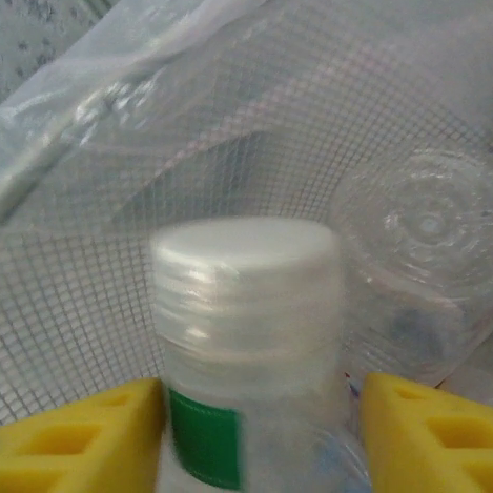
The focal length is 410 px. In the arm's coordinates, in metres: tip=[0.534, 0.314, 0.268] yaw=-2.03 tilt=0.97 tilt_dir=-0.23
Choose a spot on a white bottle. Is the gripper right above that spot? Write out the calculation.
White bottle: at (249, 290)
Where the gripper would land: (263, 396)
Error right in the picture ≈ 0.005 m (measured in the arm's xy plane; from this camera angle, the point appears left of the landing spot)
Error up in the picture ≈ 0.016 m
Picture right, in the arm's axes = (cos(yaw), sin(yaw)) = (cos(-2.03), sin(-2.03)) = (-0.443, -0.896)
Picture up, in the arm's axes = (-sin(yaw), cos(yaw)) = (0.896, -0.443)
Move = error right × picture right + error up × picture up = 0.005 × (-0.443, -0.896) + 0.016 × (0.896, -0.443) = (0.012, -0.012) m
Target = tip + move = (0.534, 0.314) + (0.012, -0.012) = (0.546, 0.302) m
Distance to move = √(0.012² + (-0.012)²) = 0.017 m
Lined up (within 0.02 m)? 0.017 < 0.02, so yes
